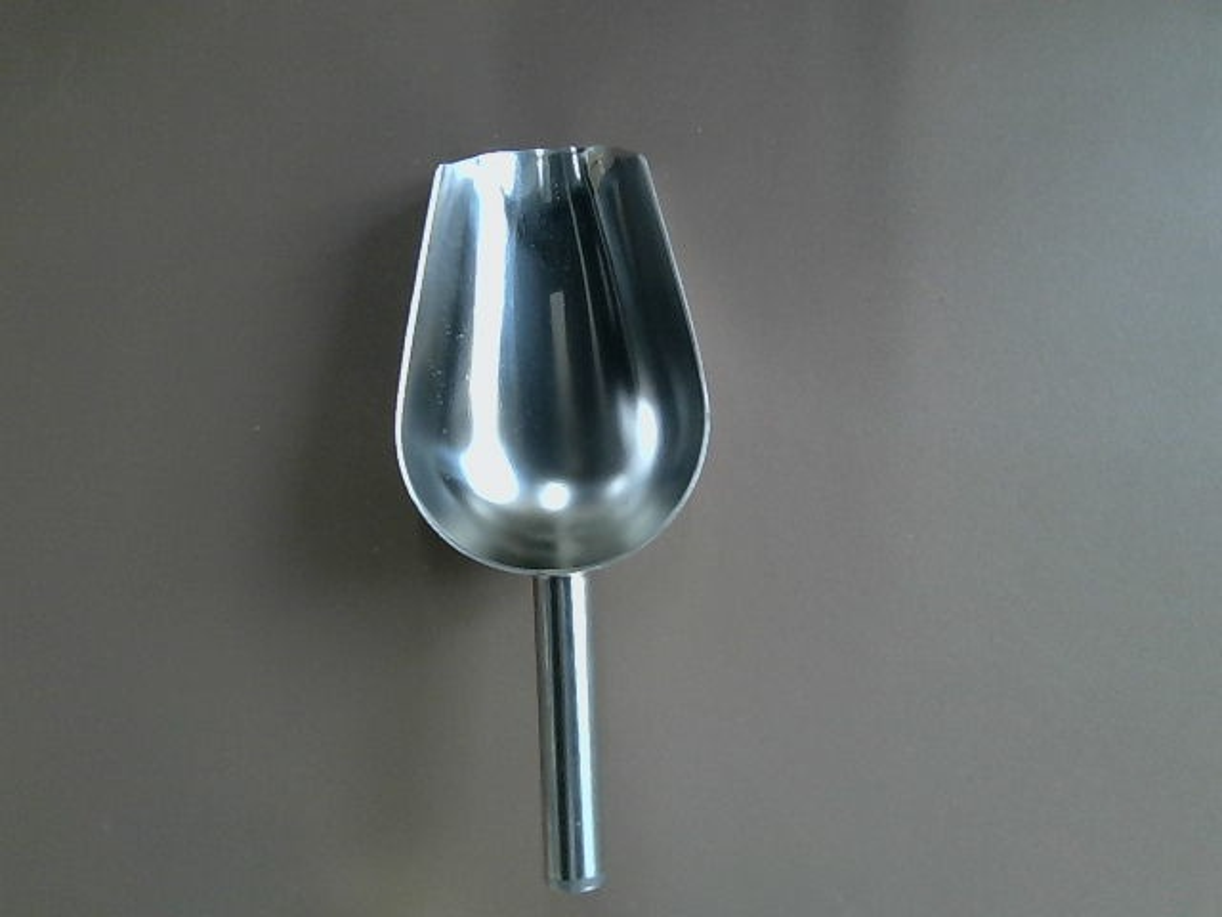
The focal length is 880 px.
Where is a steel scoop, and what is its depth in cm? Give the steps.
Pixel: (552, 411)
Edges: (409, 496), (665, 528)
Size in the image = √((665 − 409)² + (528 − 496)²) = 258 px
True size ≈ 8.0 cm
Distance = focal length × true size / size in the image = 880 × 8.0 / 258 = 27.3 cm
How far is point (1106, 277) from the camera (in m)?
0.301
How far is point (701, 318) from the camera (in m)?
0.307
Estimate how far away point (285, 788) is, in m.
0.319
